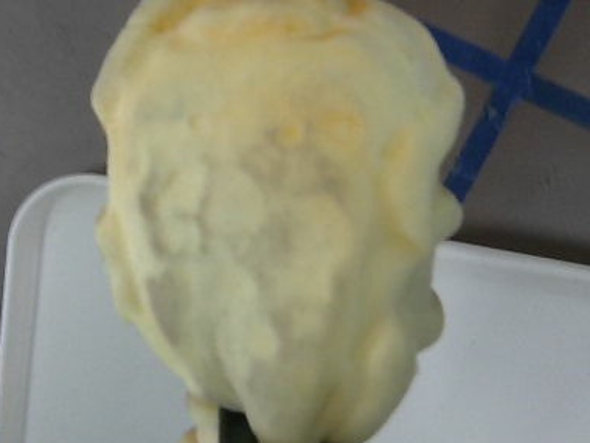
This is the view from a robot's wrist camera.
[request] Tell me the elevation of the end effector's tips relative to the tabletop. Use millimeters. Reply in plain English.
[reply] The tips are 132 millimetres up.
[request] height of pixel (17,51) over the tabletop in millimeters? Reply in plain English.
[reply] Its height is 0 millimetres.
